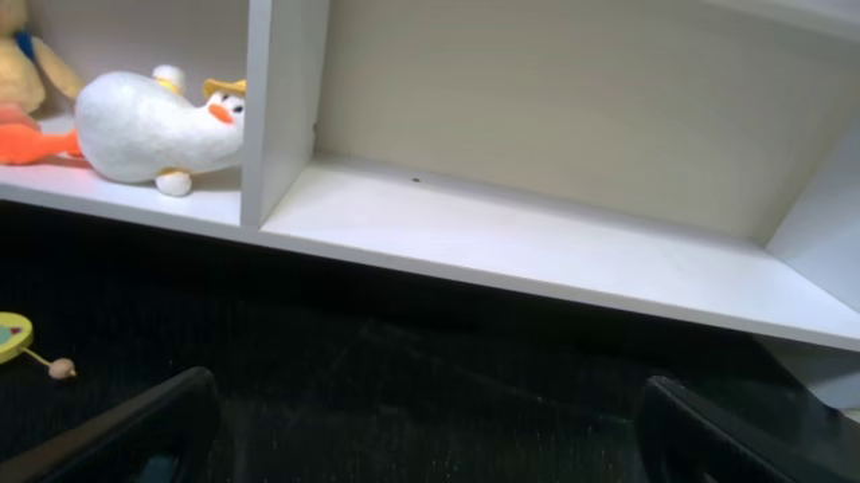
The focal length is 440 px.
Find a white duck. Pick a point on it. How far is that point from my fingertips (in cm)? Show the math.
Where the fingertips would meet: at (429, 380), depth: about 9.9 cm
White duck: at (148, 128), depth: about 28.9 cm
Ahead = object depth - fingertip depth = 28.9 - 9.9 = 19.0 cm
Right of the fingertips: about -18.5 cm
Down from the fingertips: about -10.9 cm
Total distance = sqrt(ahead^2 + right^2 + down^2) = sqrt(19.0^2 + (-18.5)^2 + (-10.9)^2) = 28.7 cm
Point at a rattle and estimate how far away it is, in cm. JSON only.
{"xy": [20, 334], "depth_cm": 27.4}
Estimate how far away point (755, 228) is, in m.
0.505
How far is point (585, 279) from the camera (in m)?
0.333
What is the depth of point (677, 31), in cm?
41.2
